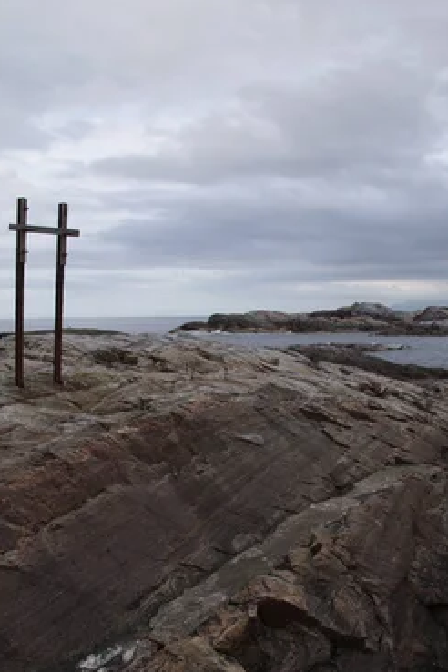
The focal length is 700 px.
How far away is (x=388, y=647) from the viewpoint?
7.11 metres

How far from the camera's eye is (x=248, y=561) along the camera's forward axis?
8397mm

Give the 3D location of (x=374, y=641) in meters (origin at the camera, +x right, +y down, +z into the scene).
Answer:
(1.60, 3.25, 7.13)

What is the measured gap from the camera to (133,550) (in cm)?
817

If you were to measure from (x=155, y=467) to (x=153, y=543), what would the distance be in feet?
4.67

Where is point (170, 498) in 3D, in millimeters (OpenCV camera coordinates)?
(-722, 2183, 9279)

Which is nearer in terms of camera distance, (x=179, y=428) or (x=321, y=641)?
(x=321, y=641)

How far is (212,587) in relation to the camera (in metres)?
7.77

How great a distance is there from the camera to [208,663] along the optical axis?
623cm

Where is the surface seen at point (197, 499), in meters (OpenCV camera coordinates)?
(-0.37, 2.27, 9.53)

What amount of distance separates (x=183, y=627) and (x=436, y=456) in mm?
8983

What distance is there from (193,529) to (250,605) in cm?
192

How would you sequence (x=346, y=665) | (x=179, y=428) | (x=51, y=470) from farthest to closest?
(x=179, y=428) > (x=51, y=470) > (x=346, y=665)

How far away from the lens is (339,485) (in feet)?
36.9

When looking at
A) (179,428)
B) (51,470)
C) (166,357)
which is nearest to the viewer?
(51,470)

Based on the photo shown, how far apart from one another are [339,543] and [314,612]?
4.73 ft

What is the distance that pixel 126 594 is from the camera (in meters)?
7.55

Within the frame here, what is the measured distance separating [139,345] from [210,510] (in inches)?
419

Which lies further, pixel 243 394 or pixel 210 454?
pixel 243 394

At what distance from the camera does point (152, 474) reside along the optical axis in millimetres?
9476

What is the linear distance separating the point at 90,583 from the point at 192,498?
235 cm

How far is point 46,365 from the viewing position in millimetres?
15183

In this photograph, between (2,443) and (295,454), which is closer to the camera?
(2,443)
